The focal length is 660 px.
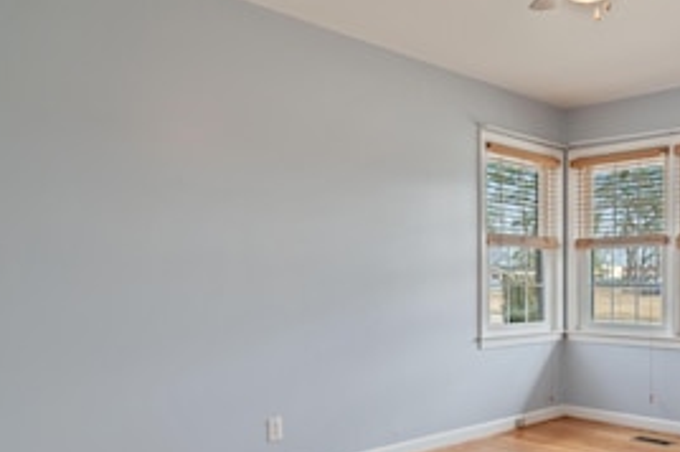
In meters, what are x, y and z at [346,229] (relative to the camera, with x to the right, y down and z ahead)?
(0.08, 0.03, 4.08)

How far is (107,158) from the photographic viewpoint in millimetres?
3434

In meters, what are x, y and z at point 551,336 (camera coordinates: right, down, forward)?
(1.72, 0.90, 5.04)

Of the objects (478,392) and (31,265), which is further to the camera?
(478,392)

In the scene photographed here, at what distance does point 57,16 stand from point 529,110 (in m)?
3.13

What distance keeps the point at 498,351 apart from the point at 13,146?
312cm

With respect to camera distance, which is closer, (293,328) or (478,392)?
(293,328)

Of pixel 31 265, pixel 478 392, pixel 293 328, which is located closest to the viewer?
pixel 31 265

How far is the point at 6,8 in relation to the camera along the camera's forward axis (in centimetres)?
327

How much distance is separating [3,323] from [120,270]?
1.58 feet

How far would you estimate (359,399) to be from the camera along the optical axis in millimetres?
4040

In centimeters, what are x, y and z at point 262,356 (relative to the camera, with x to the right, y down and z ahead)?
(-36, 71, 375)

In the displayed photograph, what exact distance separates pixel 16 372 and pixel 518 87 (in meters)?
3.54

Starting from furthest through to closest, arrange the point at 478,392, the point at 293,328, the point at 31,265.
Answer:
the point at 478,392
the point at 293,328
the point at 31,265

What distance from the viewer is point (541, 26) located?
3.66 m

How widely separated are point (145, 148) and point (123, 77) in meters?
0.33

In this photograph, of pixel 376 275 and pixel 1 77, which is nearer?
pixel 1 77

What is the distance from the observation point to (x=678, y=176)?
174 inches

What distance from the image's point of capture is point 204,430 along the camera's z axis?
11.7 ft

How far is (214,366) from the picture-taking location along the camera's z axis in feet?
11.8

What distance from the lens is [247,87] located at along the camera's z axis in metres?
3.81

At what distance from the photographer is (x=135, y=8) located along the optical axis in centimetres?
355

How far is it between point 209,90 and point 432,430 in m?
2.45
